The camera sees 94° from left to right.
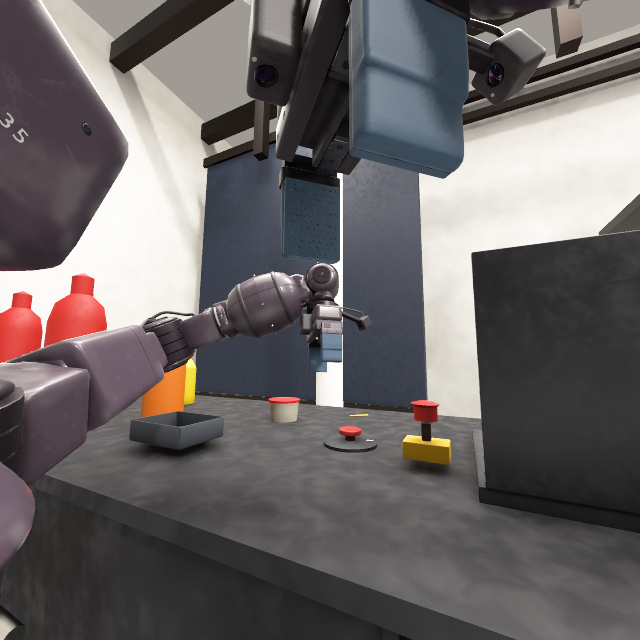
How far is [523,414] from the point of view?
448 mm

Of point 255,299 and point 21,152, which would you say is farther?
point 255,299

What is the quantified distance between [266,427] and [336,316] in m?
0.564

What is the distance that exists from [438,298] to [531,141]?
103.14 inches

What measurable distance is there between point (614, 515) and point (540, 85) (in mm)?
6176

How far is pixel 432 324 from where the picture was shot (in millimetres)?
4640

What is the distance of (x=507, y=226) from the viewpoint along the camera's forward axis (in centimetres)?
435.2

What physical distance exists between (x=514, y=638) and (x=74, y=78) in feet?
1.403

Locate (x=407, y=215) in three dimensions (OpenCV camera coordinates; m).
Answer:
(1.016, -1.214, 3.440)

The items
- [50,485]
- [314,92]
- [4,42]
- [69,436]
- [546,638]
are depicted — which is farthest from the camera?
[50,485]

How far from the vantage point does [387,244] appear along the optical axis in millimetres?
3502

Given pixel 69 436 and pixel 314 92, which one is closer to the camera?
pixel 314 92

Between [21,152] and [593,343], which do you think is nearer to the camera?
[21,152]

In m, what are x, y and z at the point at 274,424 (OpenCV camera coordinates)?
(-0.154, 0.354, 1.004)

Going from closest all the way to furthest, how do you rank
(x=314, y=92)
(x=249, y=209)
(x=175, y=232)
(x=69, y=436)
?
(x=314, y=92), (x=69, y=436), (x=249, y=209), (x=175, y=232)

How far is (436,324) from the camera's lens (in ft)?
15.138

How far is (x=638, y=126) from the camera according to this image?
3.838m

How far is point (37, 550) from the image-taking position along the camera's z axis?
59.5cm

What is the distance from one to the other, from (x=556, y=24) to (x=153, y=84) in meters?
5.327

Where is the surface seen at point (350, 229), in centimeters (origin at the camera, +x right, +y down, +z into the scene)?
(38.5, -114.2, 373.7)

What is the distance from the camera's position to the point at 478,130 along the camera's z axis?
4.691m

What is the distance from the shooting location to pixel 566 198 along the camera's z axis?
4.081 m

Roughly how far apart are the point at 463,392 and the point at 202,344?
178.67 inches
